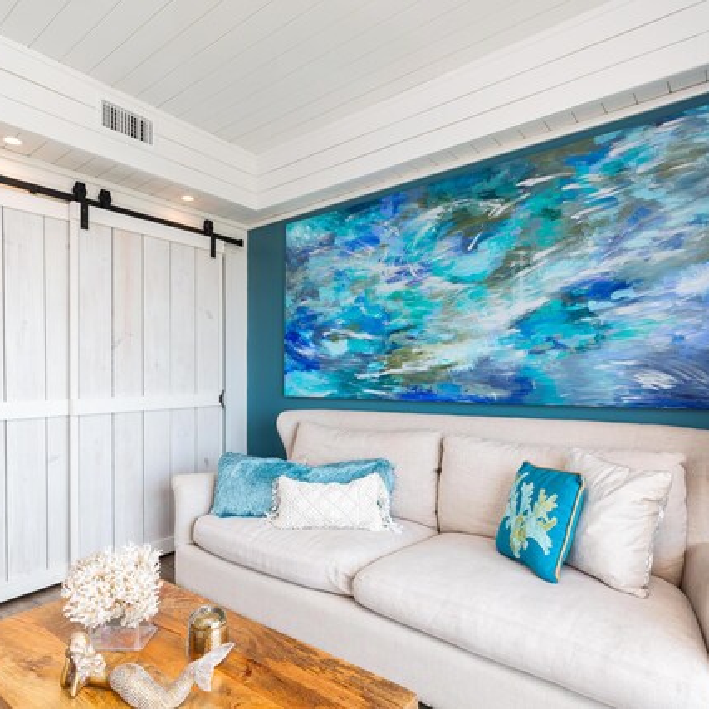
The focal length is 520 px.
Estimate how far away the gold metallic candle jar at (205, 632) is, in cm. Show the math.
Endpoints: (202, 605), (202, 656)
Actual size ≈ 13.8 cm
Apparent size = 656 - 605 = 51 px
Distance from the camera = focal length × actual size / apparent size = 520 × 13.8 / 51 = 140.7 cm
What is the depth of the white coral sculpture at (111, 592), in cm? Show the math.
Endpoints: (62, 587), (162, 587)
Actual size ≈ 26.3 cm
Apparent size = 162 - 62 = 100 px
Distance from the camera = focal length × actual size / apparent size = 520 × 26.3 / 100 = 136.8 cm
